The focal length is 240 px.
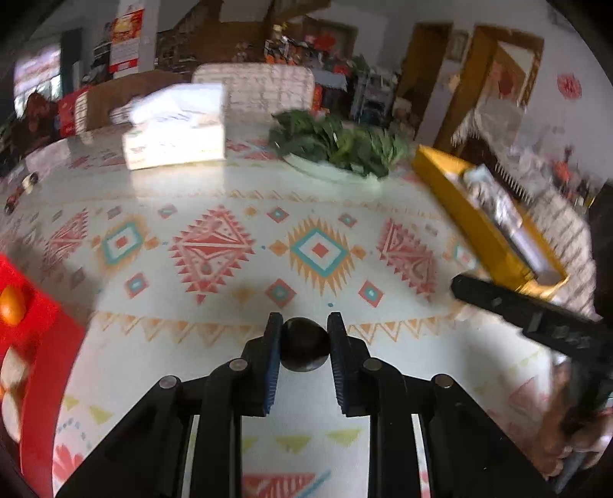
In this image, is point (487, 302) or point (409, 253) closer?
point (487, 302)

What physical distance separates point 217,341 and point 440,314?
0.176 meters

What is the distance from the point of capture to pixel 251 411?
64 millimetres

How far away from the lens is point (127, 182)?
22.5cm

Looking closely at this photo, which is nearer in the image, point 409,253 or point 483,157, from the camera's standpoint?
point 409,253

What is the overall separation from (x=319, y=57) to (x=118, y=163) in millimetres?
2896

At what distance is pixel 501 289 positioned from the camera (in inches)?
4.25

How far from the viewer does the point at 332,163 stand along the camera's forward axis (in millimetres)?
279

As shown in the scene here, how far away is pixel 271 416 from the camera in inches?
4.29

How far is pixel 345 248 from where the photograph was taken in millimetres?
208

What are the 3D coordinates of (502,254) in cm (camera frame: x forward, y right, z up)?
(20.2, 22.8, 0.5)

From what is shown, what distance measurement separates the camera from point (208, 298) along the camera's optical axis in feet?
0.497

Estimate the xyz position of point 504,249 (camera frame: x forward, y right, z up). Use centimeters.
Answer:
(19.9, 22.7, 1.0)

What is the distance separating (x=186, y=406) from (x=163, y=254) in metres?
0.141

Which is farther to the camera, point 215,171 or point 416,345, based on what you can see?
point 215,171

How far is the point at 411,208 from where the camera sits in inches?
11.13

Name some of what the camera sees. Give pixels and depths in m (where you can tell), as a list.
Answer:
- small dark round fruit (305, 347): 0.107 m
- orange fruit (12, 305)
- red box (36, 345)

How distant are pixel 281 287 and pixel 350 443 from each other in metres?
0.117
